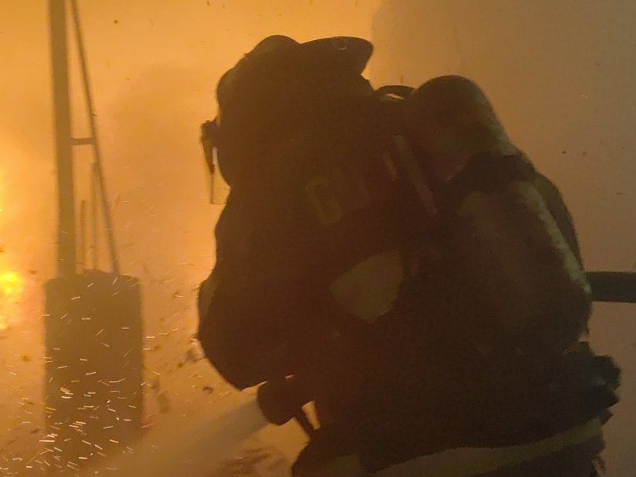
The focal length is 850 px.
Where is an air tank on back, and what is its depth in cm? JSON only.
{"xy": [497, 220], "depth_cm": 150.2}
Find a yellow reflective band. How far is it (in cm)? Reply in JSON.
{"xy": [426, 470], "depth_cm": 154.6}
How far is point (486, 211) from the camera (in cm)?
151.0
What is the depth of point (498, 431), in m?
1.555
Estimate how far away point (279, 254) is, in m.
1.545
